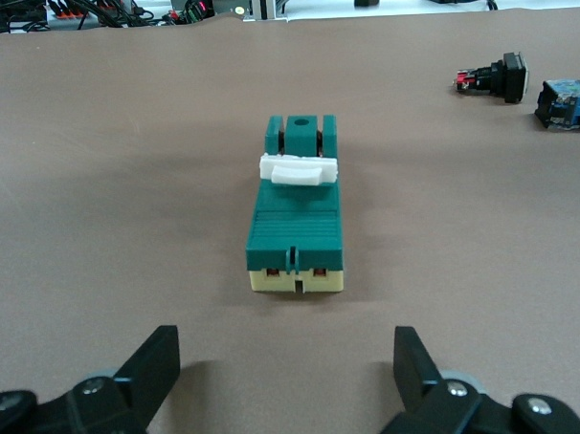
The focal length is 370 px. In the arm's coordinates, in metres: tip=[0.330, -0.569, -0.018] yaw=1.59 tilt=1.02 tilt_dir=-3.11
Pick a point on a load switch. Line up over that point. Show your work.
Load switch: at (297, 209)
Where the gripper would land: (285, 348)
Gap right in the image: about 0.007 m
Gap up in the image: about 0.050 m
Image right, in the arm's axes = (cos(yaw), sin(yaw)) = (cos(1.59), sin(1.59)) = (-0.019, 1.000)
Image up, in the arm's axes = (-sin(yaw), cos(yaw)) = (-1.000, -0.019)
Move = gap right * image right + gap up * image up = 0.007 * (-0.019, 1.000) + 0.050 * (-1.000, -0.019) = (-0.050, 0.006) m
Goal = tip + move = (0.330, -0.569) + (-0.050, 0.006) = (0.280, -0.563) m
Distance to move = sqrt((-0.050)^2 + 0.006^2) = 0.050 m
Already lined up (within 0.02 m)? 0.050 >= 0.02, so no
